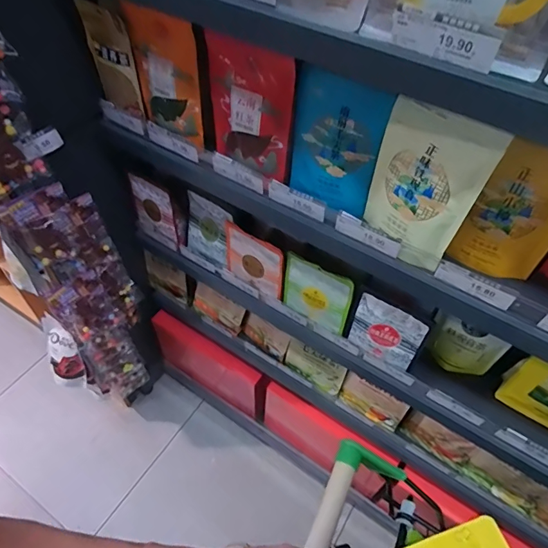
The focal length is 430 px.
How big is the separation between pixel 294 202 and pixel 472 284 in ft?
0.916

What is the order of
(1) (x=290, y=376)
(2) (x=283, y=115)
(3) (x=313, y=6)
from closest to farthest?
(3) (x=313, y=6), (2) (x=283, y=115), (1) (x=290, y=376)

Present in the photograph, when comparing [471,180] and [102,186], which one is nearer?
[471,180]

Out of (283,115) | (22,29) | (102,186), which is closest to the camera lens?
(283,115)

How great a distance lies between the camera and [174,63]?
65.8 centimetres

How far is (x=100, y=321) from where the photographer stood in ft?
3.443

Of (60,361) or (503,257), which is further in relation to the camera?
(60,361)

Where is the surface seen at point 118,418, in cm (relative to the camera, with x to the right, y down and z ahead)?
(-54.3, 50.3, 150.6)

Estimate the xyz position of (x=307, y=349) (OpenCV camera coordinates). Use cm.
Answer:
(7.7, 17.7, 101.1)

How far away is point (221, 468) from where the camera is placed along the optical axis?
1.428m

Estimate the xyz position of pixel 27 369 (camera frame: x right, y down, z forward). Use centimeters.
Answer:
(-89.6, 34.8, 157.5)

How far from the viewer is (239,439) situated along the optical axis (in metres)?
1.437

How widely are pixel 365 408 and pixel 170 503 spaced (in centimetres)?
80.8

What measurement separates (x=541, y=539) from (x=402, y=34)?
1.018m

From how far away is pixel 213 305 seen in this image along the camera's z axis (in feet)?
3.799

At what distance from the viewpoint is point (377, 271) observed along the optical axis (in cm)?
78.0

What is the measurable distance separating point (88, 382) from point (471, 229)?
1072 millimetres

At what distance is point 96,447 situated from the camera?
1.476 meters

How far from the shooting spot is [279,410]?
1370 mm

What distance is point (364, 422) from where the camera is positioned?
1021 mm

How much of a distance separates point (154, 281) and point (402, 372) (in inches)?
29.19

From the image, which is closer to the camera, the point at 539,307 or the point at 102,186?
the point at 539,307

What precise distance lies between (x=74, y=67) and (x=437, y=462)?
1.147 metres
